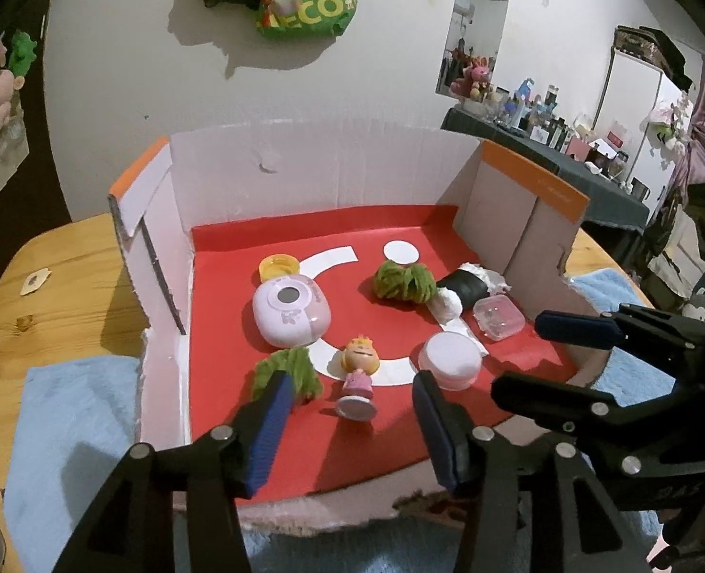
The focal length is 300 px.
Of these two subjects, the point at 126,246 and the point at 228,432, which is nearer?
the point at 228,432

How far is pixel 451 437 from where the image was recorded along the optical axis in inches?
2.79

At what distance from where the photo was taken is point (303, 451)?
12.9 centimetres

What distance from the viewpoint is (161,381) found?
11.8 cm

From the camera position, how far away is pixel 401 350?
0.604 feet

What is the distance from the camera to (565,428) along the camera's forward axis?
74 millimetres

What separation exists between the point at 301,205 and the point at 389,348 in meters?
0.143

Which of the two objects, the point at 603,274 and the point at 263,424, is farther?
the point at 603,274

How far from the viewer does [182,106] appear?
847 mm

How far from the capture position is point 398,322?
0.203 meters

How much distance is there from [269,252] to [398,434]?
0.177 meters

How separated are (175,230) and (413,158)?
0.207 metres

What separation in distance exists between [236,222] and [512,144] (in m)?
1.018

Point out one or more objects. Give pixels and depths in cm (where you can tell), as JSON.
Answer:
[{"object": "pink dress", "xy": [358, 385], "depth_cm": 14.2}, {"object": "cluttered dark table", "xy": [564, 161]}, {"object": "wooden table", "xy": [54, 281]}, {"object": "red floor", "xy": [226, 277], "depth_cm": 21.6}]

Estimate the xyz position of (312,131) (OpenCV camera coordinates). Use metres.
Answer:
(-0.031, -0.124, 0.209)

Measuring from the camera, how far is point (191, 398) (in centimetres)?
14.1

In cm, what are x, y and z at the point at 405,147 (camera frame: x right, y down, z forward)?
(4.7, -12.4, 23.7)

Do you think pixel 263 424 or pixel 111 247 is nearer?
pixel 263 424
